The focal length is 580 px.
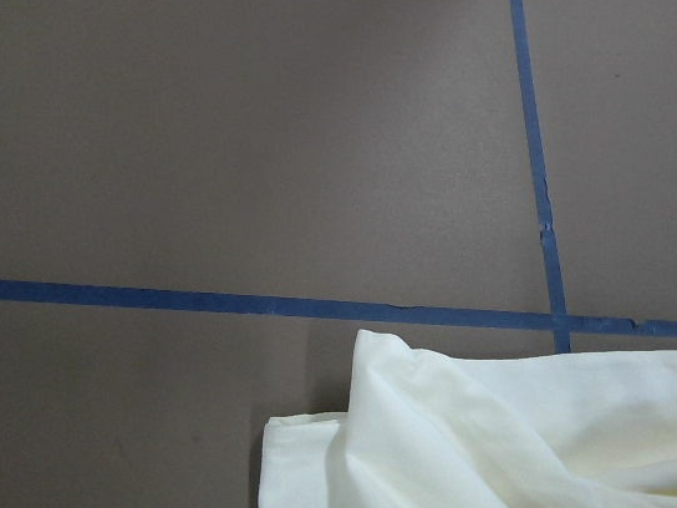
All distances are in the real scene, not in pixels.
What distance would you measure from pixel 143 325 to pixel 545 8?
1.170 feet

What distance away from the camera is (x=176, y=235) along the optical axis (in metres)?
0.311

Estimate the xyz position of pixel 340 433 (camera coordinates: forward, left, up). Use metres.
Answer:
(0.275, -0.001, -0.085)

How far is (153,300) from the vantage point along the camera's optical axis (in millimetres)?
297

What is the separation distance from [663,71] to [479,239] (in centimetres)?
22.0

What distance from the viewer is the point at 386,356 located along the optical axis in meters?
0.281

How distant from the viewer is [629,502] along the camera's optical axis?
0.256 m

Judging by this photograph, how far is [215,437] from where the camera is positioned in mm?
279

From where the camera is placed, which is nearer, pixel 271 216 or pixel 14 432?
pixel 14 432

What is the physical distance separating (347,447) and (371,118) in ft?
0.642

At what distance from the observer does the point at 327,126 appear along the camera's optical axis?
35.1 cm

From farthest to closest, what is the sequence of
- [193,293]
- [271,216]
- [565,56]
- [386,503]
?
[565,56], [271,216], [193,293], [386,503]

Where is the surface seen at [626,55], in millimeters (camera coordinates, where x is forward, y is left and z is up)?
(420, -214, 148)

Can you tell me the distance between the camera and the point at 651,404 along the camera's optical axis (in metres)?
0.308

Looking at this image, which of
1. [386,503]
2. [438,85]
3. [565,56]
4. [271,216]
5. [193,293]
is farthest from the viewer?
[565,56]

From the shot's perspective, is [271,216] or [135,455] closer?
[135,455]

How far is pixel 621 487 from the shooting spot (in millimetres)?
263

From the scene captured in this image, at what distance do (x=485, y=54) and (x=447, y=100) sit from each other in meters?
0.053

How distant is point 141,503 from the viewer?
0.265 meters

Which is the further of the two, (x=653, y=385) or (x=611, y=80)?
(x=611, y=80)

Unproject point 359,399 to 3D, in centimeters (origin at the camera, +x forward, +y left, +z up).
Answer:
(27.4, -1.0, -6.9)

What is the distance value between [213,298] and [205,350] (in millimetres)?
27

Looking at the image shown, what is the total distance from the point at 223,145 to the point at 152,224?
0.204ft
